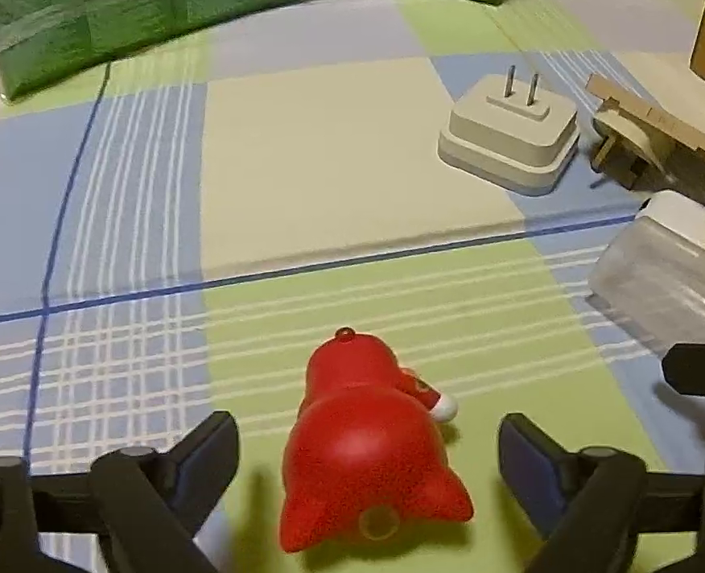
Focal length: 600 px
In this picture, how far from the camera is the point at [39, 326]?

0.229m.

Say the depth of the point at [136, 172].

0.295m.

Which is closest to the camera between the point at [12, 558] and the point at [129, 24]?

The point at [12, 558].

